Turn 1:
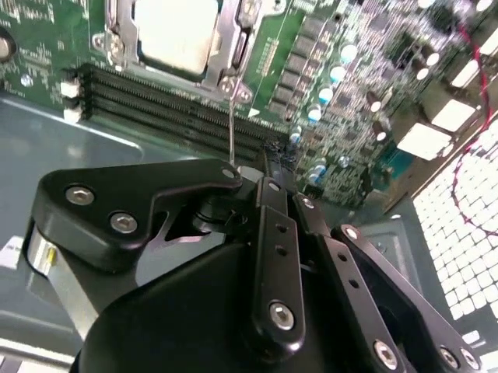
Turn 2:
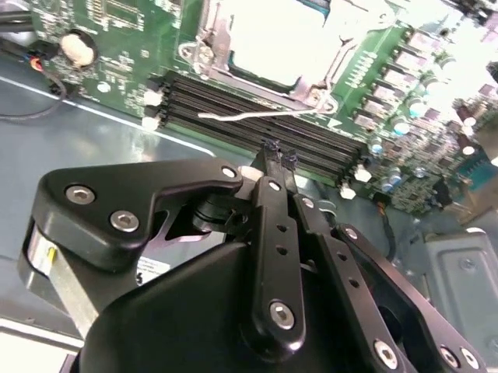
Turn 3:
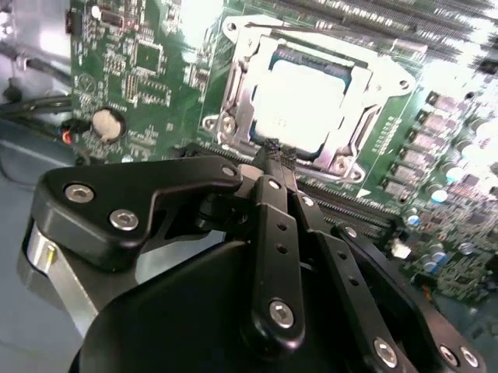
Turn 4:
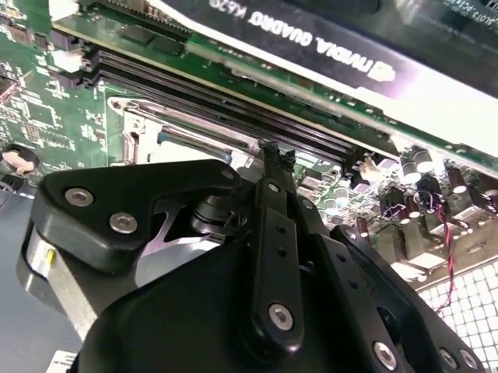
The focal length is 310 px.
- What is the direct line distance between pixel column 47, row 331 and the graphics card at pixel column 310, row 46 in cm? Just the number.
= 23.0
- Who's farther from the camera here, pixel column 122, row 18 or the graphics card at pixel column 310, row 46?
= pixel column 122, row 18
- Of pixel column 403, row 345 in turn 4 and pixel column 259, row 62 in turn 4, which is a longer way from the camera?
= pixel column 403, row 345 in turn 4
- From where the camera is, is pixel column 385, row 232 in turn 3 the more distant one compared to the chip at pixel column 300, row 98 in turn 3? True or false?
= True
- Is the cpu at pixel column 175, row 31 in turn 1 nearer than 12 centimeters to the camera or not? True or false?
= False
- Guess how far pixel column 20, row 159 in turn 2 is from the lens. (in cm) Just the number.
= 17.9
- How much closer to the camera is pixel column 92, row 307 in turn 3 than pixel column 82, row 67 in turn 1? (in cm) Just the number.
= 13.0
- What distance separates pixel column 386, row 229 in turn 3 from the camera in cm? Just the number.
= 19.4
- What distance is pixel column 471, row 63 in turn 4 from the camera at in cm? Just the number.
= 6.2
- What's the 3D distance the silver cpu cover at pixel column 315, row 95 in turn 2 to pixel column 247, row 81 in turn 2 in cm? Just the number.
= 4.2
